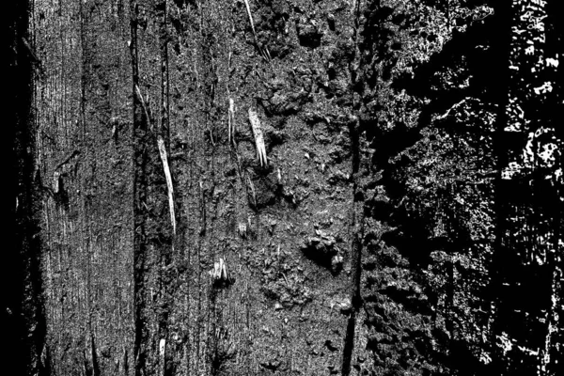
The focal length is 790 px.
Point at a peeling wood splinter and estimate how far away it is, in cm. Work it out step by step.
Pixel: (167, 180)
Edges: (159, 135), (175, 234)
Apparent size = √((175 - 159)² + (234 - 135)²) = 100 px
Actual size ≈ 12.0 cm
Depth = focal length × actual size / apparent size = 790 × 12.0 / 100 = 94.8 cm
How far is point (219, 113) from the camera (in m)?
0.950
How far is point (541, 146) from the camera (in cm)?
85.5
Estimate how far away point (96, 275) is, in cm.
94.8
